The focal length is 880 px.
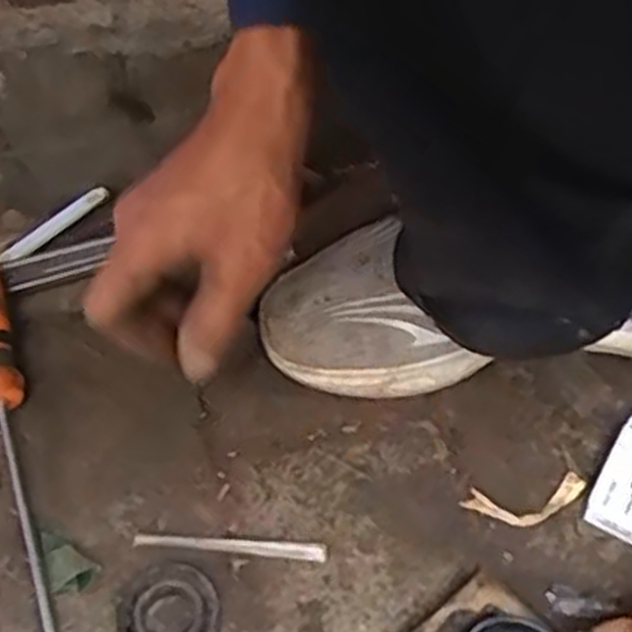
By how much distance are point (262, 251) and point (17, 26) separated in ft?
0.76

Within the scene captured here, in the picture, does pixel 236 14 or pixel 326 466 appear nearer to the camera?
pixel 236 14

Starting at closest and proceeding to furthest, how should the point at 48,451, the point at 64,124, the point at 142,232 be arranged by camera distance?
the point at 142,232 < the point at 48,451 < the point at 64,124

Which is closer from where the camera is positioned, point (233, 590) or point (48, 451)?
point (233, 590)

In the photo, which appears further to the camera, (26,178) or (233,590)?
(26,178)

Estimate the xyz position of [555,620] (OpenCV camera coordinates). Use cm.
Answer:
(10.6, 13.5, 42.4)

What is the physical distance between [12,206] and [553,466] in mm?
373

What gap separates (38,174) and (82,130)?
4.3 cm

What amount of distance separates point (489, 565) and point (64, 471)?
21.9cm

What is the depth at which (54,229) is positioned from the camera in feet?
1.91

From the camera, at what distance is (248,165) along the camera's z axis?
0.38m

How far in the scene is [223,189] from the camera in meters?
0.39

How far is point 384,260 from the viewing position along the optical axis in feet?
1.61

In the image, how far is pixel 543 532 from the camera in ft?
1.49

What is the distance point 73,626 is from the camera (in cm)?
42.2

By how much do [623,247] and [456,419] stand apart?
0.15m

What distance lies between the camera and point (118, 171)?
1.910 feet

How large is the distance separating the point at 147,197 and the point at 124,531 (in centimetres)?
17.2

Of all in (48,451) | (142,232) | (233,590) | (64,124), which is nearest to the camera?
(142,232)

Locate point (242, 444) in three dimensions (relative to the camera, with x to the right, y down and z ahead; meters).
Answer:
(-0.041, 0.069, 0.488)

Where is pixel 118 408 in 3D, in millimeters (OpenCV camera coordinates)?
(-112, 52, 501)

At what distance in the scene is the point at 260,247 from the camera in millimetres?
394

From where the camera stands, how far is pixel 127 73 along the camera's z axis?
1.737 feet
